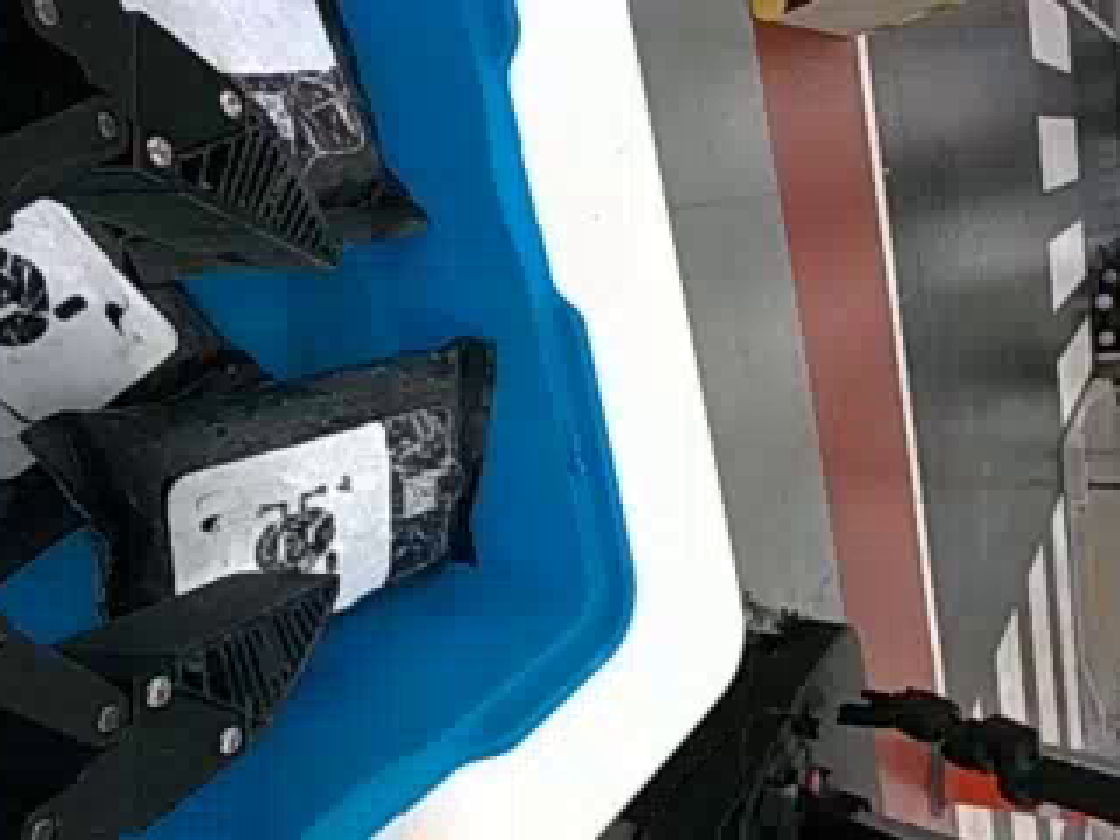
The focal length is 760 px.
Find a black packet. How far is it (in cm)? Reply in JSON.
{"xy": [306, 477], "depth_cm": 20.9}
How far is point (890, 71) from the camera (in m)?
2.95
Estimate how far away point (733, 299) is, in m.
1.94
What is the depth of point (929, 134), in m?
3.32
